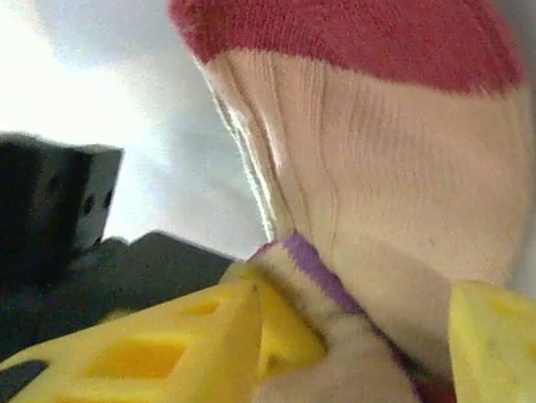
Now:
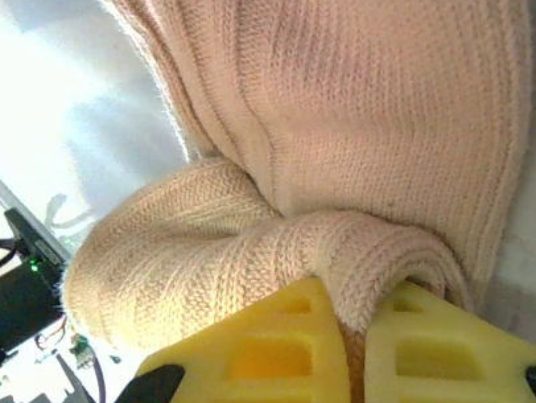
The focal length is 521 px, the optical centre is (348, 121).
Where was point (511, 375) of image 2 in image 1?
on the gripper
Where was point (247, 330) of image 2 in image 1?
moved
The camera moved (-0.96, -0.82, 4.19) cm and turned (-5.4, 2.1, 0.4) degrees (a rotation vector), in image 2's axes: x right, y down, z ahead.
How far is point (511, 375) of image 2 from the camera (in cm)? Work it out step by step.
Match in image 1: it moves with the camera, so can't triangulate
Depth by eye ≈ 6.1 cm
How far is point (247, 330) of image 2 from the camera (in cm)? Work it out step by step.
Match in image 1: it moved, so can't triangulate
Depth by eye ≈ 7.2 cm
